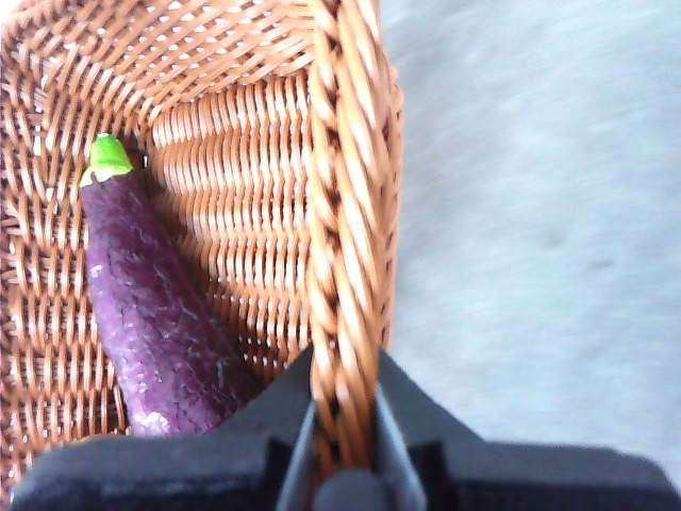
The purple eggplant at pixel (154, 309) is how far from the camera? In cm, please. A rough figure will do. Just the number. 19
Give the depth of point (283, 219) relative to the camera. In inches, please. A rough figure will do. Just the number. 8
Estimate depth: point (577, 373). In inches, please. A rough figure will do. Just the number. 9
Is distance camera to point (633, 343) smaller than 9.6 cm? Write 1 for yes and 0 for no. 0
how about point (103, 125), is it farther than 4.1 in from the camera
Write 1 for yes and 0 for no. 1
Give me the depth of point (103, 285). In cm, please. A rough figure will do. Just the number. 20
